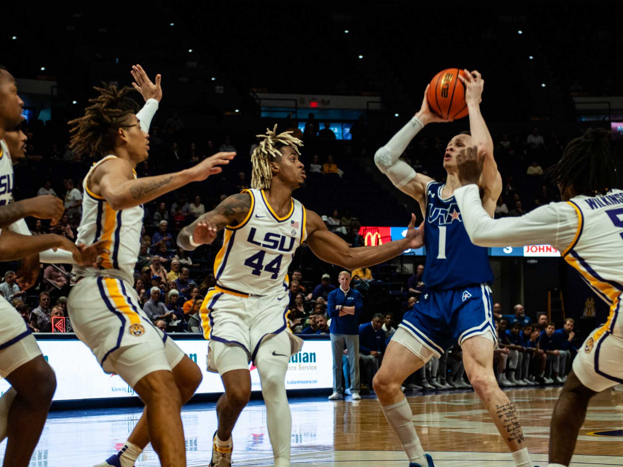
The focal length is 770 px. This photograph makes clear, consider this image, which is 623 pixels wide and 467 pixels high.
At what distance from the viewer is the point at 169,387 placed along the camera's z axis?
391 centimetres

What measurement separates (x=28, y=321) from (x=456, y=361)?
8641mm

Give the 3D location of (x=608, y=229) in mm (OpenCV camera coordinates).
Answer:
(1510, -18, 3897)

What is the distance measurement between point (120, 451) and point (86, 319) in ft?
3.87

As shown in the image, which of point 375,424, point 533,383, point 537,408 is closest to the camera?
point 375,424

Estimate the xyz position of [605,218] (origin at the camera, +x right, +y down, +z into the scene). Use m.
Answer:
(1.50, -0.08, 3.92)

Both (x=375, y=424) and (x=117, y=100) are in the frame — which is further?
(x=375, y=424)

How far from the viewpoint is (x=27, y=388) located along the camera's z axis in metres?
3.79

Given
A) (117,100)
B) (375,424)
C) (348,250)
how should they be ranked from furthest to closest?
(375,424) > (348,250) > (117,100)

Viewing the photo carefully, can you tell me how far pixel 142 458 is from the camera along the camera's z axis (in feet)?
20.2

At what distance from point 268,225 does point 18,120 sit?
1792mm

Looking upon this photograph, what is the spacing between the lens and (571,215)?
392 centimetres

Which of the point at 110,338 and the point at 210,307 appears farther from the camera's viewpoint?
the point at 210,307

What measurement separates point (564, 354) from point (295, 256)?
6686 millimetres

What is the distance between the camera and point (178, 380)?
4.48 m

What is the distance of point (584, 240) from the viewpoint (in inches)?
154

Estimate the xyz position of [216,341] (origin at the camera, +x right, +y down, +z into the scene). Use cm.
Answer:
(-62, 71, 507)

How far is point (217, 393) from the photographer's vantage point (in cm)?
1238

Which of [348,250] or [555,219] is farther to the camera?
[348,250]

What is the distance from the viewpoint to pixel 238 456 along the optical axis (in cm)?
618

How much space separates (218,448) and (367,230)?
16.3 m

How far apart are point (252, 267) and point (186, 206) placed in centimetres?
1338

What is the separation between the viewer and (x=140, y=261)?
1414cm
